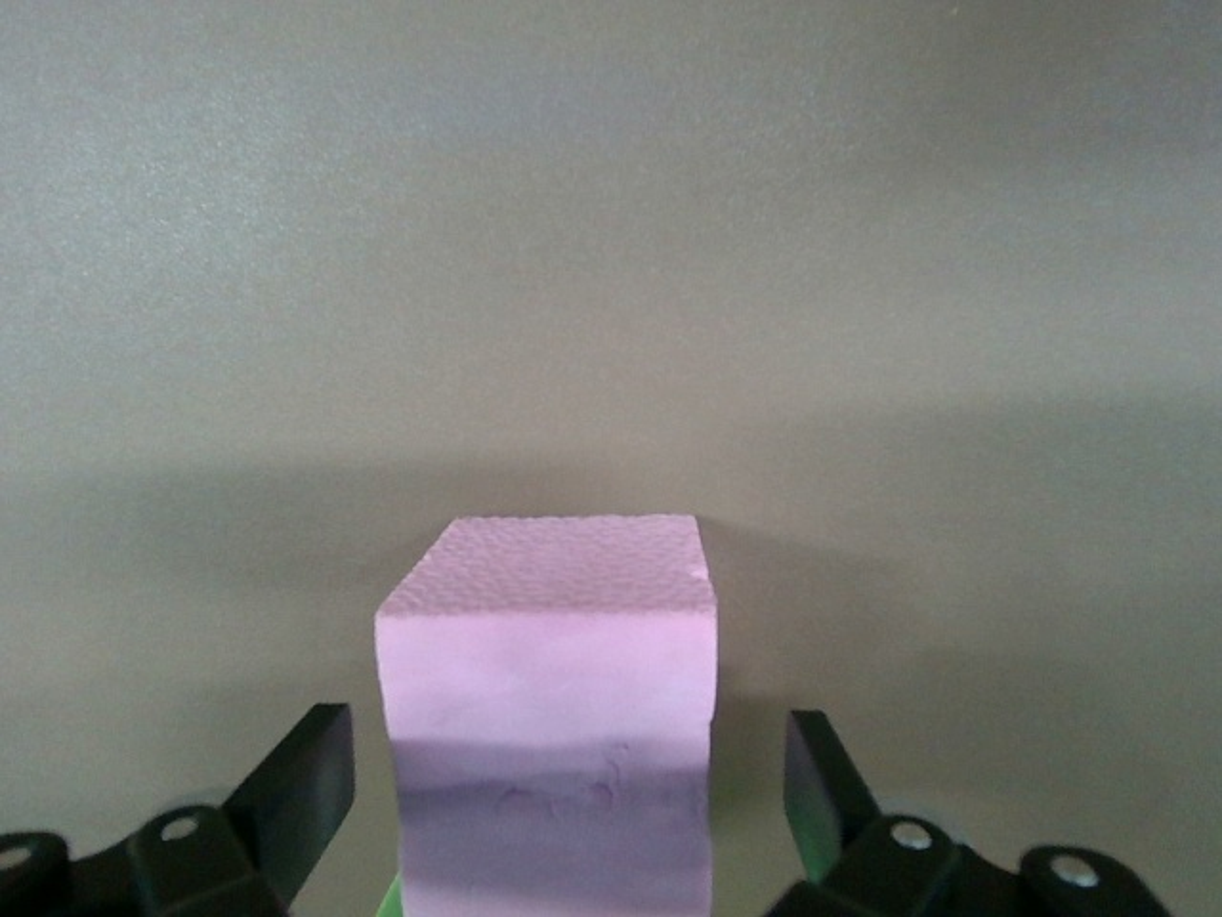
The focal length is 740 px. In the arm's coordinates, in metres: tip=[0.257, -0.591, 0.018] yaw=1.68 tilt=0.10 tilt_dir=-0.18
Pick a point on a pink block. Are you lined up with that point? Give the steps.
Pink block: pixel (550, 631)
Going straight down, the gripper lands at: (570, 746)
Offset right in the image ≈ 0.001 m
Offset up in the image ≈ 0.041 m
Image right, in the arm's axes = (cos(yaw), sin(yaw)) = (cos(1.68), sin(1.68)) = (-0.109, 0.994)
Image up, in the arm's axes = (-sin(yaw), cos(yaw)) = (-0.994, -0.109)
Move = offset right * image right + offset up * image up = 0.001 * (-0.109, 0.994) + 0.041 * (-0.994, -0.109) = (-0.041, -0.003) m
New position = tip + move = (0.257, -0.591) + (-0.041, -0.003) = (0.216, -0.594) m
Distance to move = sqrt((-0.041)^2 + (-0.003)^2) = 0.041 m
Lined up (within 0.02 m)? 0.041 >= 0.02, so no
